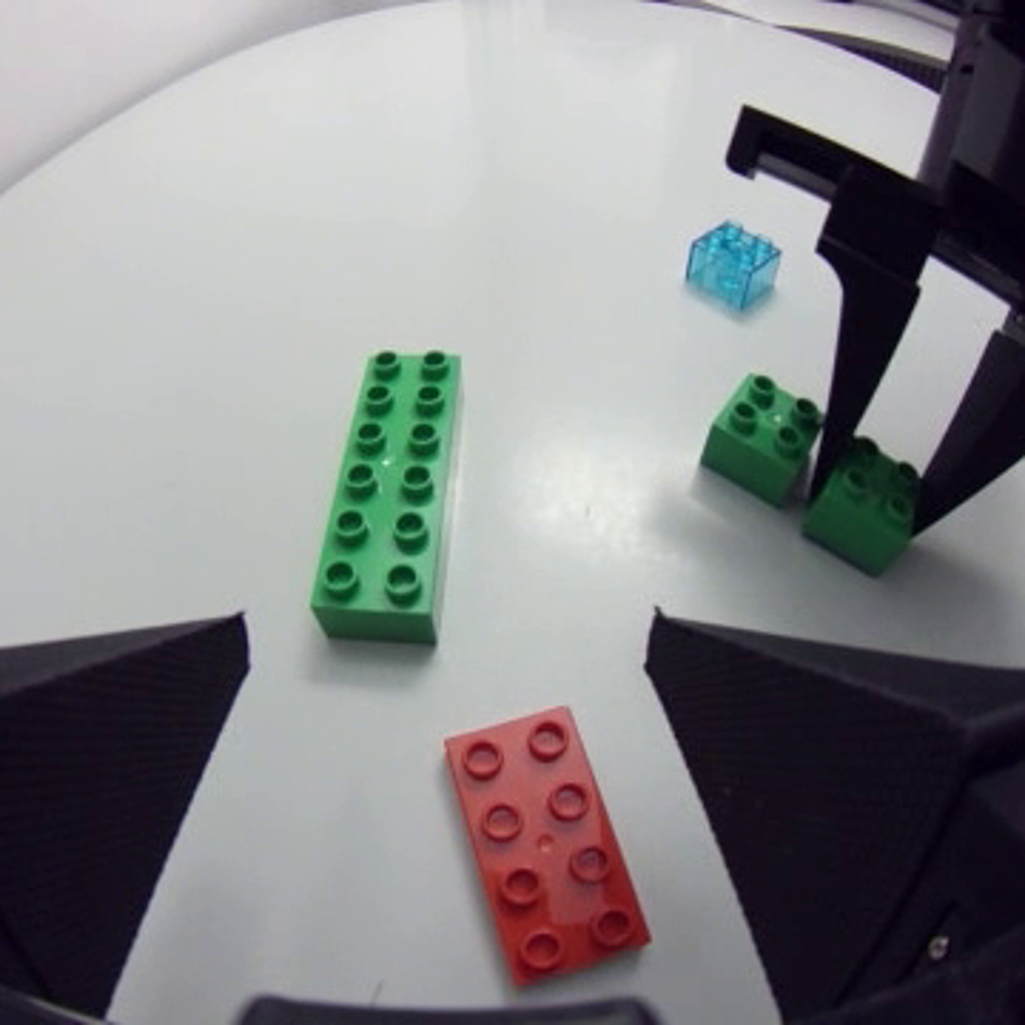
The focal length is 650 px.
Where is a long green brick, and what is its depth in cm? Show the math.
Location: (391, 491)
Edges: (336, 489), (447, 501)
Size in the image = sqrt((447 - 336)^2 + (501 - 489)^2) = 112 px
Real size ≈ 3.1 cm
Depth = focal length * real size / size in the image = 650 * 3.1 / 112 = 18.0 cm
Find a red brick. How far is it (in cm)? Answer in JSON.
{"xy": [542, 849], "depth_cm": 12.5}
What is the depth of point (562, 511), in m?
0.195
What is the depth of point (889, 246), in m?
0.130
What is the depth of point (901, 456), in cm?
19.6
